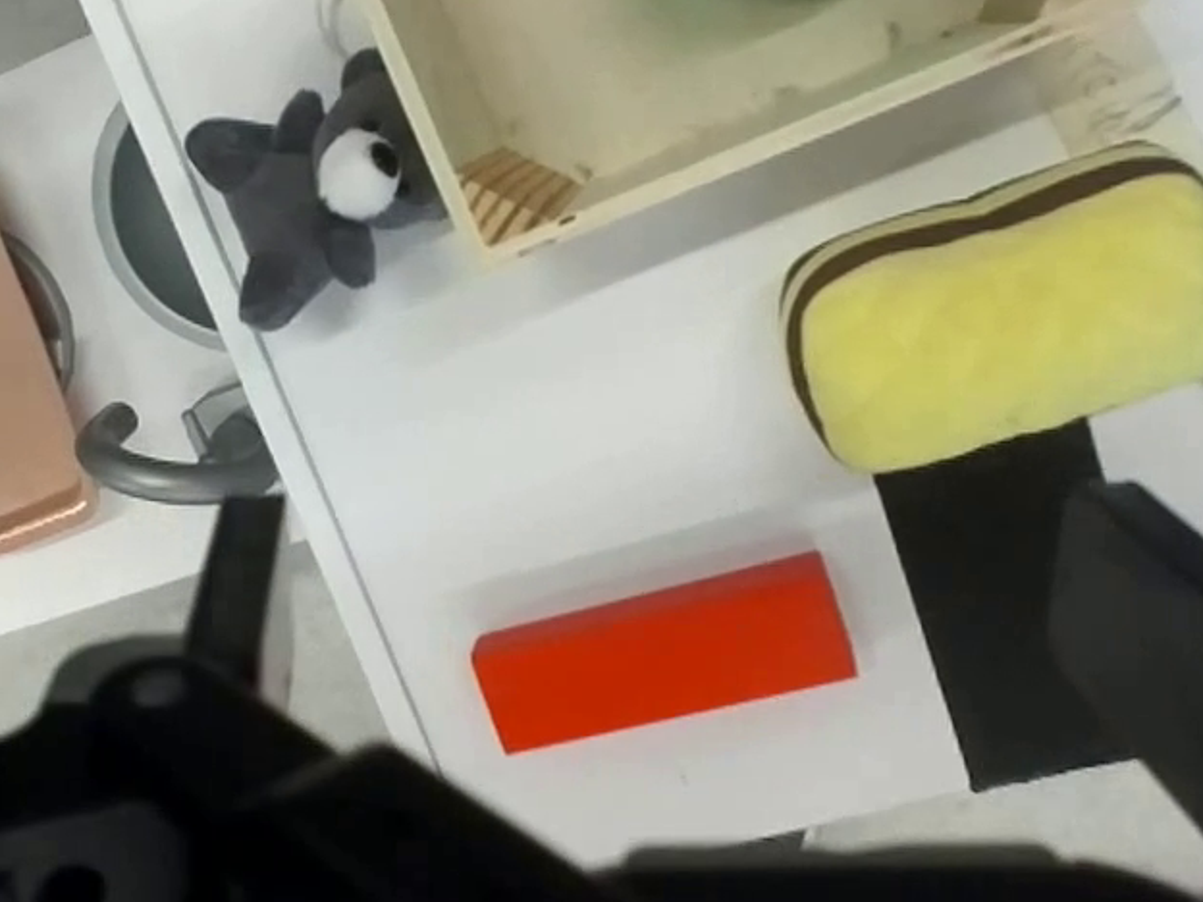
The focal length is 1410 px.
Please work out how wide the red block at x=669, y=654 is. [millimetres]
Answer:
32 mm.
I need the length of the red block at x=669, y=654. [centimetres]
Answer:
9.1 cm.
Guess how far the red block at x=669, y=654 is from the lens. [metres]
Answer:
0.352 m.
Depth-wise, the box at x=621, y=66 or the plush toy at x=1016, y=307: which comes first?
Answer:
The plush toy.
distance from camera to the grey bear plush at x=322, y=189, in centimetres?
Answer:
31.9 cm.
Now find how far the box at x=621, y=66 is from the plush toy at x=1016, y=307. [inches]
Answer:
4.2 in.
